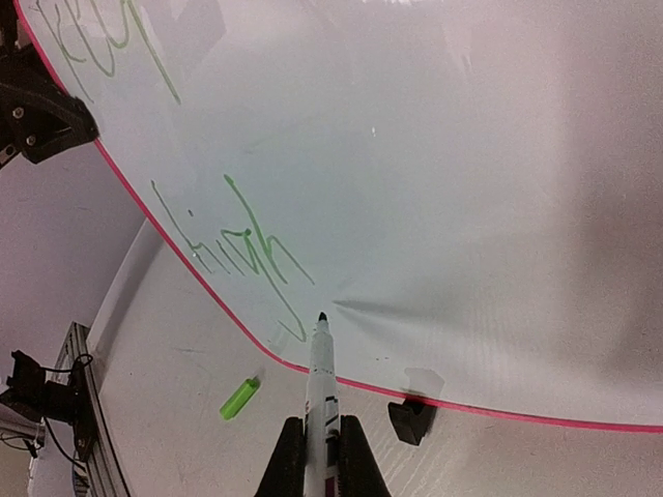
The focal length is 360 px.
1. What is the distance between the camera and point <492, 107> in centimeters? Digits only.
6.7
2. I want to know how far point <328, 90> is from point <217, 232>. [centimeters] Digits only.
9.8
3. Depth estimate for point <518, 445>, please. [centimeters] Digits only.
14.8
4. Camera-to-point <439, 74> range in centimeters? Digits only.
6.8
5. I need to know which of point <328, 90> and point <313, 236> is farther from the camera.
point <313, 236>
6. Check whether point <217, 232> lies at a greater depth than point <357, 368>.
No
